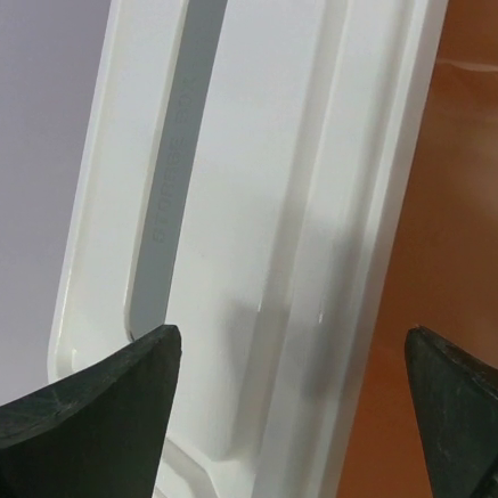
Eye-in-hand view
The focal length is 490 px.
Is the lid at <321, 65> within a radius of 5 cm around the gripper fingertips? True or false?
False
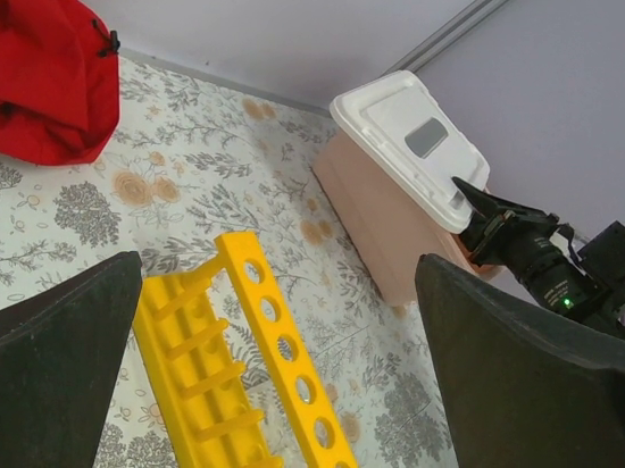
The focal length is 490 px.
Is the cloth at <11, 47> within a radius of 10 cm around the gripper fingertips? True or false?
False
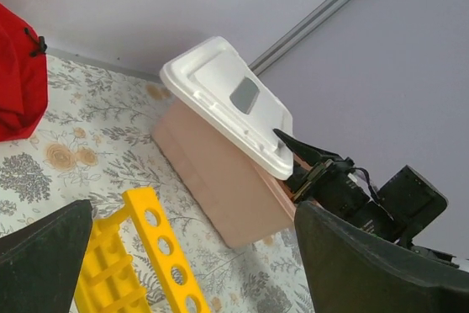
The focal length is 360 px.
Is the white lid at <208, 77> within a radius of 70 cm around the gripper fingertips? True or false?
True
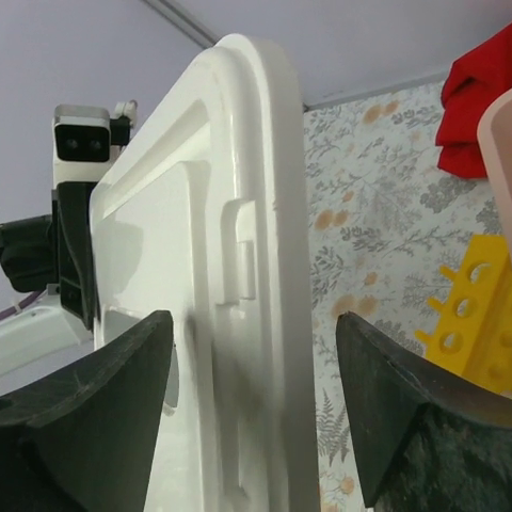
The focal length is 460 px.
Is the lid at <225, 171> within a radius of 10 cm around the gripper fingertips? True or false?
True
